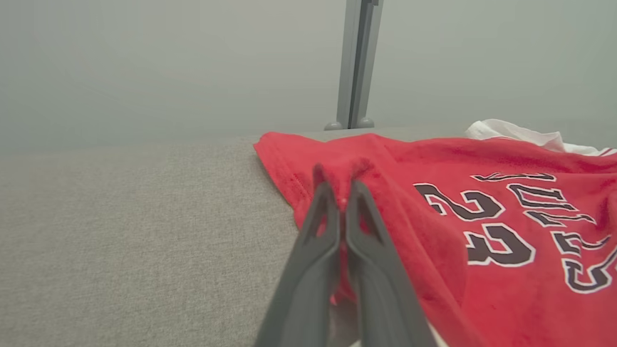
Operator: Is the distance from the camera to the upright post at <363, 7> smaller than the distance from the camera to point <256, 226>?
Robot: No
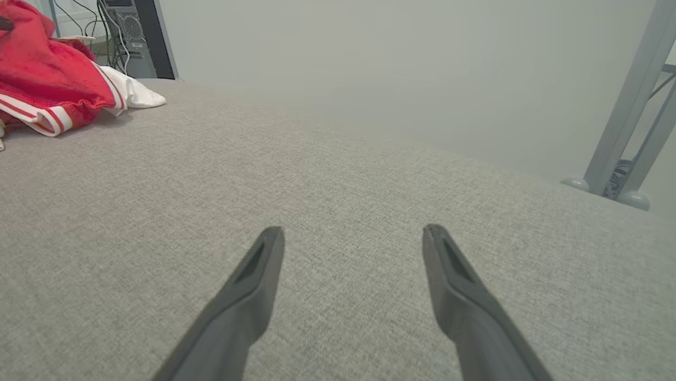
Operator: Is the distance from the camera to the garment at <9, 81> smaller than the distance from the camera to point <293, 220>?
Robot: No
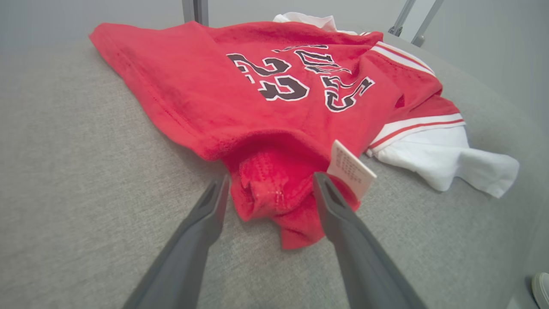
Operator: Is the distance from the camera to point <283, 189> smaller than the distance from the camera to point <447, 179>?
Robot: Yes
